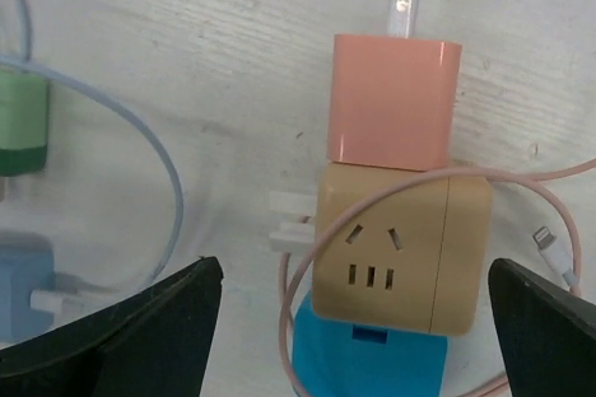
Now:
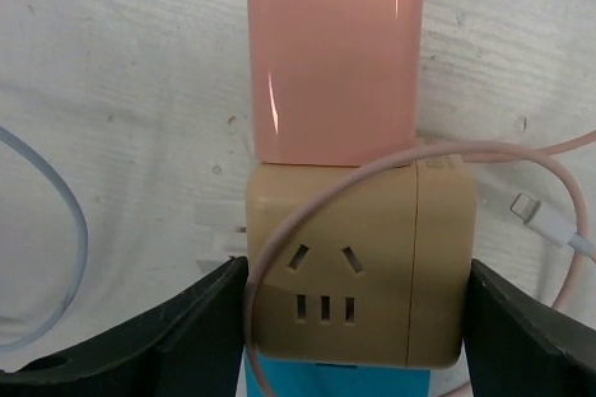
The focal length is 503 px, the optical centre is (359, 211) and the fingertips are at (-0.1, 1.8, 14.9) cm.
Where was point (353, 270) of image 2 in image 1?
[395, 248]
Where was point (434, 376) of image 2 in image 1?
[451, 347]
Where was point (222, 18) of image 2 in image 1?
[299, 56]
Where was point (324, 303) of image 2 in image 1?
[370, 272]
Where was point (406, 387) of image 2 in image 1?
[423, 359]
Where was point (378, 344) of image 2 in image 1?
[409, 310]
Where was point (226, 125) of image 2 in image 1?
[294, 139]
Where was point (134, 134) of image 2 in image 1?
[221, 142]
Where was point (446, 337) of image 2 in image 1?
[463, 309]
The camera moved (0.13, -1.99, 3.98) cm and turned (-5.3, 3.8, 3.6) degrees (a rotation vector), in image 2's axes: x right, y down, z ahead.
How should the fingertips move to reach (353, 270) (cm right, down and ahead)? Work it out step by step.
In image 1: (395, 248)
Lens distortion: small
Corrected for the turn = (395, 248) rotated by (5.3, -3.8, -3.6) degrees = (362, 200)
Shift in y = 200 − 270 = -70 px
Pixels from centre = 200 − 211 = -11 px
Depth = (focal length × move down − pixels from centre × move ahead) ÷ shift = (503 × (-1.99) − (-11) × 3.98) ÷ (-70) = (-1000.97 − (-43.78)) ÷ (-70) = -957.19 ÷ (-70) = 13.7 cm
Right of the camera = (x − centre x) × depth ÷ focal length = (353 − 359) × 13.7 ÷ 503 = -0.2 cm
Down from the camera = (y − centre y) × depth ÷ focal length = (270 − 211) × 13.7 ÷ 503 = 1.6 cm
From the fingertips = (right, down, depth) − fingertips = (-0.2, 1.6, 13.7) − (-0.1, 1.8, 14.9) = (-0.1, -0.2, -1.2) cm
If I closed now, would that point be between the fingertips? maybe
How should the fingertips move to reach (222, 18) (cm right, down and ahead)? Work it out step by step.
In image 1: (299, 56)
Lens distortion: small
Corrected for the turn = (299, 56) rotated by (5.3, -3.8, -3.6) degrees = (251, 7)
Shift in x = 251 − 222 = 29 px
Pixels from centre = 251 − 359 = -108 px
Depth = (focal length × move right − pixels from centre × move ahead) ÷ shift = (503 × 0.13 − (-108) × 3.98) ÷ 29 = (65.39 − (-429.84)) ÷ 29 = 495.23 ÷ 29 = 17.1 cm
Right of the camera = (x − centre x) × depth ÷ focal length = (222 − 359) × 17.1 ÷ 503 = -4.7 cm
Down from the camera = (y − centre y) × depth ÷ focal length = (18 − 211) × 17.1 ÷ 503 = -6.6 cm
From the fingertips = (right, down, depth) − fingertips = (-4.7, -6.6, 17.1) − (-0.1, 1.8, 14.9) = (-4.6, -8.4, 2.2) cm
If I closed now, would that point be between the fingertips? no
